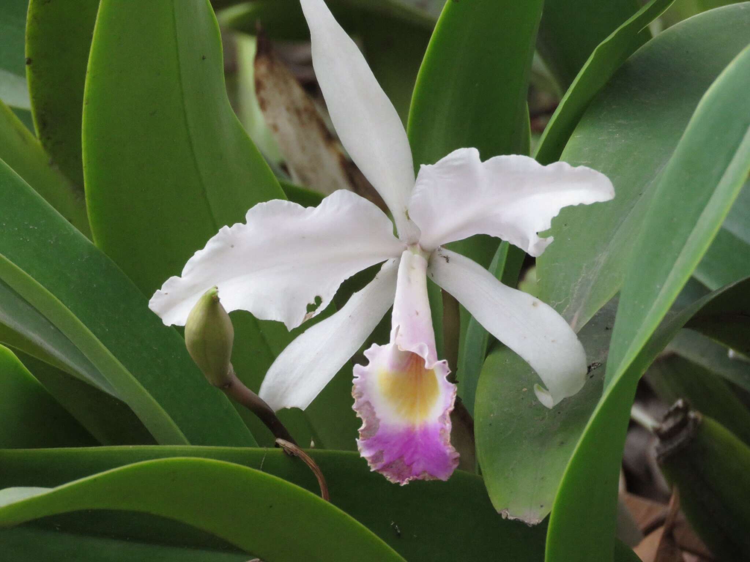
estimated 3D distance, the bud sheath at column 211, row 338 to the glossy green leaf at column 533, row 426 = 8.9cm
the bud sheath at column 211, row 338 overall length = 2.5cm
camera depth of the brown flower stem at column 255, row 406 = 29.4cm
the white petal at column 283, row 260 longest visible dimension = 7.3cm
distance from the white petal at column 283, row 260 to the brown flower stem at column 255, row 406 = 4.2cm
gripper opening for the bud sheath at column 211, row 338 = 1.3cm
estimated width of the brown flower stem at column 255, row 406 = 0.5cm
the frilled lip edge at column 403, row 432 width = 2.8cm
